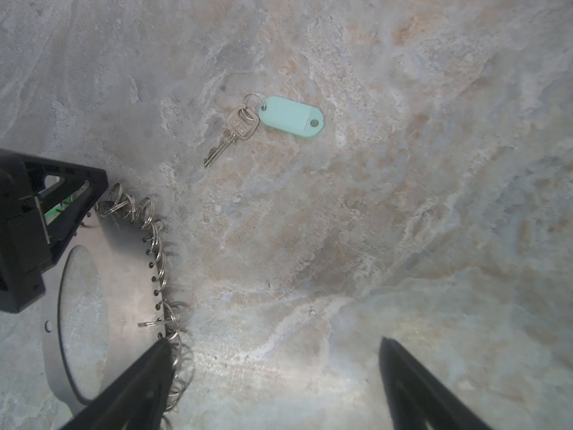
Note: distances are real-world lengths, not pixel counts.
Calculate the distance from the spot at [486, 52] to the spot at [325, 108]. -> About 4.4 in.
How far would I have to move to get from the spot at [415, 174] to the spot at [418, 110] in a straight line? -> About 1.6 in.
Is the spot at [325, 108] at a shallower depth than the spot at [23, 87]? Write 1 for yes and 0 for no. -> 1
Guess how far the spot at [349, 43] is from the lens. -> About 7.1 in.
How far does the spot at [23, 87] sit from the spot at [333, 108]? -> About 11.5 in.
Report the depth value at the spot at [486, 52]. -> About 6.6 in.
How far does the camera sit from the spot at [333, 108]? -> About 7.0 in.
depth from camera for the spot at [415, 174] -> About 6.5 in.
